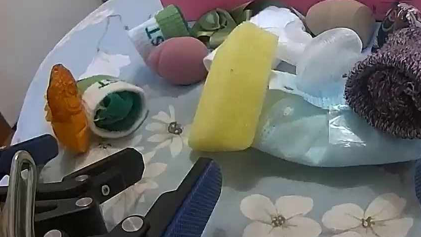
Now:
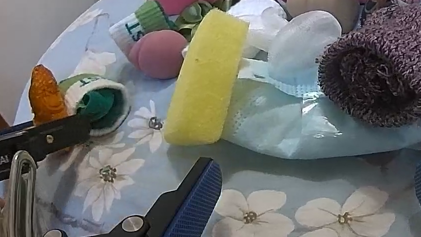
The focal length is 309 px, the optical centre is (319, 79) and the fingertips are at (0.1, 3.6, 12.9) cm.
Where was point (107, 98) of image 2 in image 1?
[127, 101]
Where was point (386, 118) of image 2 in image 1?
[409, 130]
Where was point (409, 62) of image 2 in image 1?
out of view
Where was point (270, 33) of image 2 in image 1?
[295, 46]
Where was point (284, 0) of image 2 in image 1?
[304, 13]
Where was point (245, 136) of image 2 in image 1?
[274, 144]
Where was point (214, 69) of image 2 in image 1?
[247, 80]
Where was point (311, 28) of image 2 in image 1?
[337, 45]
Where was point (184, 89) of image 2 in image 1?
[215, 98]
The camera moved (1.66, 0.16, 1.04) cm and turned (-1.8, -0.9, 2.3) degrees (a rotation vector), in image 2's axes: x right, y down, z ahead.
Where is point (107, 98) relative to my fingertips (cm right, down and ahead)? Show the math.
In image 1: (127, 101)
Lens distortion: too large to triangulate
Depth by eye ~ 18.3 cm
Right of the camera ~ -15.2 cm
Down from the camera ~ 1.3 cm
Offset = (right, down, depth) - fingertips = (-15.2, 1.3, 18.3) - (0.1, 3.6, 12.9) = (-15.3, -2.3, 5.4) cm
Between the fingers? no
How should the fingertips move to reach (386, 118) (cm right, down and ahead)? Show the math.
In image 1: (409, 130)
Lens distortion: small
Corrected for the turn = (409, 130) rotated by (1.8, 0.9, -2.3) degrees = (416, 117)
Parallax in x = 416 - 386 = 30 px
Pixels from centre = 416 - 319 = 97 px
Depth = (focal length * move right - pixels from centre * move ahead) / parallax = (309 * 1.66 - 97 * 1.04) / 30 = (512.94 - 100.88) / 30 = 412.06 / 30 = 13.7 cm
Right of the camera = (x - centre x) * depth / focal length = (386 - 319) * 13.7 / 309 = 3.0 cm
Down from the camera = (y - centre y) * depth / focal length = (118 - 79) * 13.7 / 309 = 1.7 cm
Offset = (right, down, depth) - fingertips = (3.0, 1.7, 13.7) - (0.1, 3.6, 12.9) = (2.9, -1.9, 0.8) cm
Between the fingers? maybe
